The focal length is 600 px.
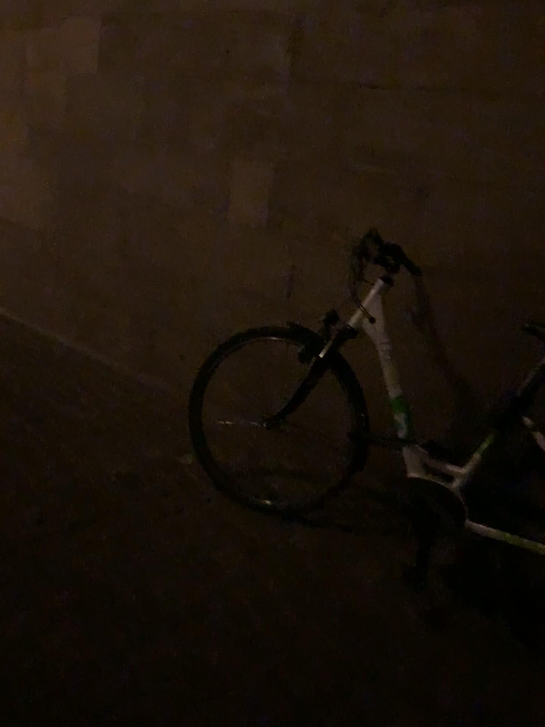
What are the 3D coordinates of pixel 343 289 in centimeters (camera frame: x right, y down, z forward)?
(30, -27, 248)

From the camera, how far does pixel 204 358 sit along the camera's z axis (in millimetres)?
3004

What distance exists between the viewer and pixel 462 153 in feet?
6.92

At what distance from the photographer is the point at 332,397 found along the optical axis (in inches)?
104

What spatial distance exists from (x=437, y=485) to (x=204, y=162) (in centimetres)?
180

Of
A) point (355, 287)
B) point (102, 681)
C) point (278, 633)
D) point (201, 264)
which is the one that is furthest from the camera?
point (201, 264)

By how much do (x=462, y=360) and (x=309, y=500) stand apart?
0.79 m

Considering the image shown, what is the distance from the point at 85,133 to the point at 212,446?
184 centimetres

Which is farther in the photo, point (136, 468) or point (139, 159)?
point (139, 159)

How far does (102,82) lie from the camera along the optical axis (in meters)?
3.12

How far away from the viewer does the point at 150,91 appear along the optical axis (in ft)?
9.61

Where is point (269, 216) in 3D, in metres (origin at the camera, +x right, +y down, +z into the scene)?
(-0.01, -0.61, 2.63)

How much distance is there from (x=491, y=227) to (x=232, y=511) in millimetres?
1380

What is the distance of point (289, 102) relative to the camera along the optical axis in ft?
8.17

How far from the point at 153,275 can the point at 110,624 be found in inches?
73.0

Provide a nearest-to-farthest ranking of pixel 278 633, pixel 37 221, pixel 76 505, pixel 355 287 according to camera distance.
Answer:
1. pixel 278 633
2. pixel 76 505
3. pixel 355 287
4. pixel 37 221

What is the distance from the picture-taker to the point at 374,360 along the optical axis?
2498 millimetres

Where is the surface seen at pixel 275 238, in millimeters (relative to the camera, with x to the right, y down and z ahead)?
(17, -510, 2635)

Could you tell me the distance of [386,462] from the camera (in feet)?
8.16

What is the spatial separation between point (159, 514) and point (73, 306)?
178cm

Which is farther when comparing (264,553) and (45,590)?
(264,553)

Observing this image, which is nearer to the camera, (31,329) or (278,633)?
(278,633)

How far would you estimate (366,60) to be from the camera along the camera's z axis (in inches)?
89.3
